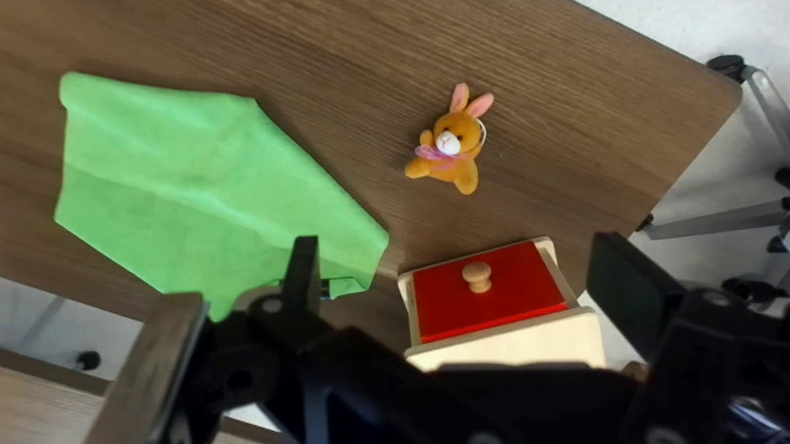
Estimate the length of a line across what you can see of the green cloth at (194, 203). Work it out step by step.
Physical size ≈ 29.9 cm
Edge pixels: (63, 185), (383, 230)
Size in the image = √((383 - 63)² + (230 - 185)²) = 323 px
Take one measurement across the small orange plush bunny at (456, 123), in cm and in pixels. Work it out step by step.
Physical size ≈ 7.7 cm
Edge pixels: (440, 179), (467, 88)
Size in the image = √((467 - 440)² + (179 - 88)²) = 95 px
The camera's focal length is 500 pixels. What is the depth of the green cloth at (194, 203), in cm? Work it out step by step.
Depth = focal length × physical size / size in the image = 500 × 29.9 / 323 = 46.3 cm
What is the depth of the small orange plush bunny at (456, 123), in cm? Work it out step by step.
Depth = focal length × physical size / size in the image = 500 × 7.7 / 95 = 40.5 cm
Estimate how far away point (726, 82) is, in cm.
39.8
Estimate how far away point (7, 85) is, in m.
0.421
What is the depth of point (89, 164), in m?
0.453
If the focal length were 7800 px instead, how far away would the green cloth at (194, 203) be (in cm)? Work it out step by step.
Depth = focal length × physical size / size in the image = 7800 × 29.9 / 323 = 722.0 cm
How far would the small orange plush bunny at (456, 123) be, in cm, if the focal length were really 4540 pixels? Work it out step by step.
Depth = focal length × physical size / size in the image = 4540 × 7.7 / 95 = 368.0 cm
